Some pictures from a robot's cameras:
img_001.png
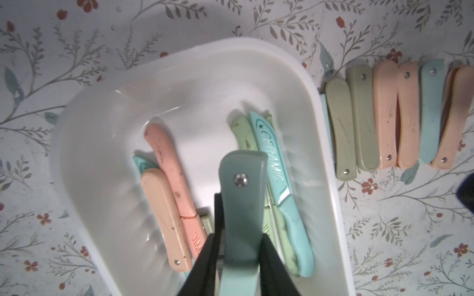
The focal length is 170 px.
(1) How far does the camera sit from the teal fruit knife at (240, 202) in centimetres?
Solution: 7.7 centimetres
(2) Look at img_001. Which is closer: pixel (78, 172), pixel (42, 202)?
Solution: pixel (78, 172)
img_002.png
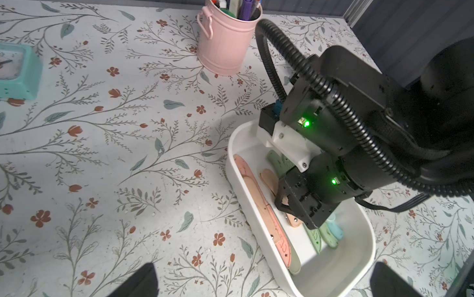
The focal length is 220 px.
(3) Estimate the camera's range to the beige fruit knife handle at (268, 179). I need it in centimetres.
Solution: 35.9 centimetres
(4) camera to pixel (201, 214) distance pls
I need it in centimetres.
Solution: 31.2 centimetres
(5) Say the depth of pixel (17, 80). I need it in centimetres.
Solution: 29.2 centimetres
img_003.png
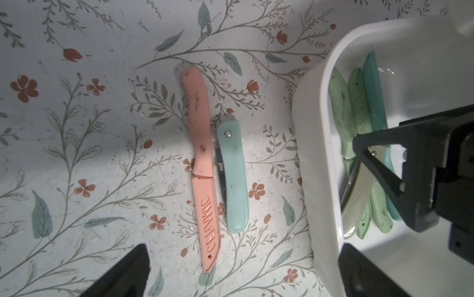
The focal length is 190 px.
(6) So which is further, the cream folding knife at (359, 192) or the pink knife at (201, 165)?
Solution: the cream folding knife
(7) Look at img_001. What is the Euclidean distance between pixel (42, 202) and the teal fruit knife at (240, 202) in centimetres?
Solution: 20.6 centimetres
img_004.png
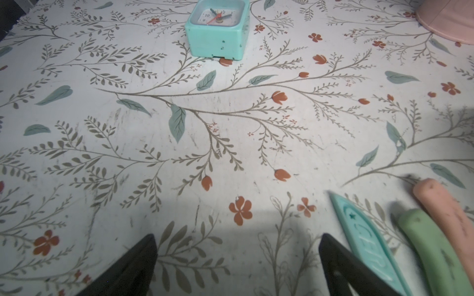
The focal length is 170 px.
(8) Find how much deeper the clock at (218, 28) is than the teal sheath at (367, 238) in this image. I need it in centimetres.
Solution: 5.9 centimetres
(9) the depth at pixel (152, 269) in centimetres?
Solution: 9.1 centimetres
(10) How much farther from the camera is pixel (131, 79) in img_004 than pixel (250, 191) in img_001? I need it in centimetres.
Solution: 9.9 centimetres
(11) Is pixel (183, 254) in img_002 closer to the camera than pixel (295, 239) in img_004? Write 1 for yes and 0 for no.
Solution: 0
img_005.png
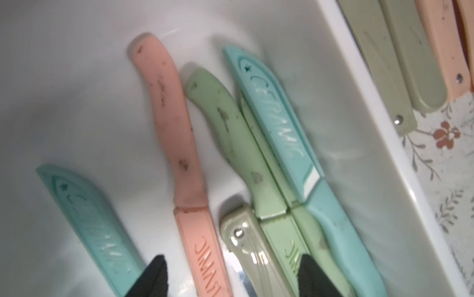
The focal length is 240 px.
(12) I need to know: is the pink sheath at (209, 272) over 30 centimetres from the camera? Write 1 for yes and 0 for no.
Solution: 0
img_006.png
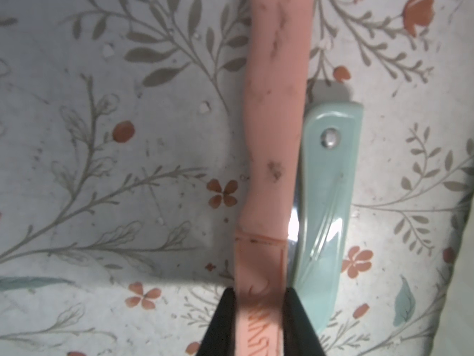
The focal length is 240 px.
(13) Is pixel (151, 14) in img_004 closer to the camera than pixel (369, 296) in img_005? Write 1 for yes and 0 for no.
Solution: 0
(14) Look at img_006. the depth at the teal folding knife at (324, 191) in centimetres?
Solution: 8.2 centimetres
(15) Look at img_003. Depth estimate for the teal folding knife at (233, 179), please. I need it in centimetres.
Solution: 17.4 centimetres
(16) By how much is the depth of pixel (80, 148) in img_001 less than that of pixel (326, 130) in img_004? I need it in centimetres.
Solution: 4.1 centimetres
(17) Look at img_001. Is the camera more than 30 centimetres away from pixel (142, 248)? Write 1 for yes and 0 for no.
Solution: 0
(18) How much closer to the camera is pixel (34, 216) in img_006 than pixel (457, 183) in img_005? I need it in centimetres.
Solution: 8.0 centimetres
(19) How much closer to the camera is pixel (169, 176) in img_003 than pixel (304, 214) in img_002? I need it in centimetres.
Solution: 7.5 centimetres
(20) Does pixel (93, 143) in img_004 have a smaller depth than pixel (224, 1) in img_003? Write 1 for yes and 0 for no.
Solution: 1
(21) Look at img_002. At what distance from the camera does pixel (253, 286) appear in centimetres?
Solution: 28.8 centimetres
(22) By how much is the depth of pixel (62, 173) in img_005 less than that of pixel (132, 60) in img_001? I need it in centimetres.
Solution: 2.0 centimetres
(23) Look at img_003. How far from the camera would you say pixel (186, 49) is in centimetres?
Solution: 16.5 centimetres
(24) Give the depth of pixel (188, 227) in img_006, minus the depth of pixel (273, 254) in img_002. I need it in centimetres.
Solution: -16.0 centimetres
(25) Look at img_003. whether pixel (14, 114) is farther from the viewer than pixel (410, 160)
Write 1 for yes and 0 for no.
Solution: 1
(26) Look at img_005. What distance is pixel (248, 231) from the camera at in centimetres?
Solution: 14.2 centimetres
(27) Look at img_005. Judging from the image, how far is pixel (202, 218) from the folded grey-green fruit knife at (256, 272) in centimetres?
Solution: 4.4 centimetres
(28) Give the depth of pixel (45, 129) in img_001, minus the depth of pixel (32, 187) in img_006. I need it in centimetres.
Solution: 6.2 centimetres
